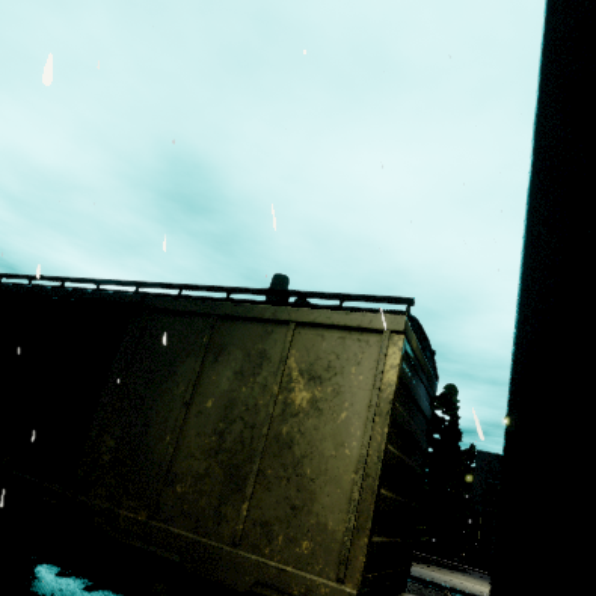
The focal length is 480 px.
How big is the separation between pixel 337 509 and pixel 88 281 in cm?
654

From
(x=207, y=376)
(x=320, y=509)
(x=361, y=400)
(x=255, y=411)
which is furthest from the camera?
(x=207, y=376)

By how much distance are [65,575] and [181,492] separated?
15.1ft

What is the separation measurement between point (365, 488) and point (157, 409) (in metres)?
3.26

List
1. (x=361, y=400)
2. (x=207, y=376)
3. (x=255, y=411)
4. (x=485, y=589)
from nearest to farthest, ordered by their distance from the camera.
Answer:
1. (x=361, y=400)
2. (x=255, y=411)
3. (x=207, y=376)
4. (x=485, y=589)

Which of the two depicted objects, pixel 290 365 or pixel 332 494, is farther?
pixel 290 365

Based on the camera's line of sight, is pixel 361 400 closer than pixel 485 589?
Yes

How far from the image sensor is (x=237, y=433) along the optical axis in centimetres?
632

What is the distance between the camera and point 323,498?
5.55m

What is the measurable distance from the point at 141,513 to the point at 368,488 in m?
3.14

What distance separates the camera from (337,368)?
6196mm

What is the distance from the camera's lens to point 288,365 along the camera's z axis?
255 inches

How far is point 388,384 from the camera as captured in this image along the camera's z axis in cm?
584

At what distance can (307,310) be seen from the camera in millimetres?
6677

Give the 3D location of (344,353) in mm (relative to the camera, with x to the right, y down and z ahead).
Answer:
(600, 747, 6250)

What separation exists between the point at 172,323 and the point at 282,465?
2.96 metres

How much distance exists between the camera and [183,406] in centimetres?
677

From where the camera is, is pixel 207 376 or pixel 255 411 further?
pixel 207 376

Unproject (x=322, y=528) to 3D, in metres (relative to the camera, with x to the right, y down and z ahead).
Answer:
(0.27, 2.64, 5.41)

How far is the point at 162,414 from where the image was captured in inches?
272

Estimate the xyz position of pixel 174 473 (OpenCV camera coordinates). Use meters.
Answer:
(-1.67, 2.38, 6.42)

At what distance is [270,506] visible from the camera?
5.74 m

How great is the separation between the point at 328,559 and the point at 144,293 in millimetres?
4967
